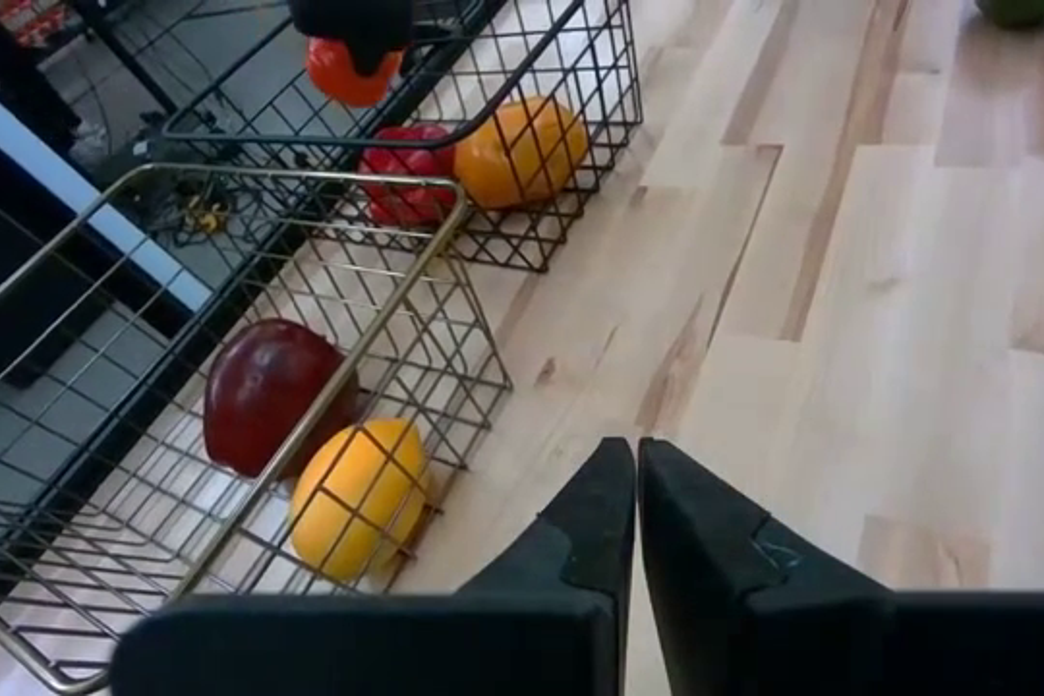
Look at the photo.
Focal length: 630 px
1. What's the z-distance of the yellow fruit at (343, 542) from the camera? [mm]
269 millimetres.
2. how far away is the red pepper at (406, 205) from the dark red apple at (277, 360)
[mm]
155 millimetres.
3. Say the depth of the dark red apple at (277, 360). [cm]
32.5 centimetres.
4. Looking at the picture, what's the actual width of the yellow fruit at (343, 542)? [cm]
5.5 centimetres.
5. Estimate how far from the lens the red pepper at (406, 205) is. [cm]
43.2 centimetres.
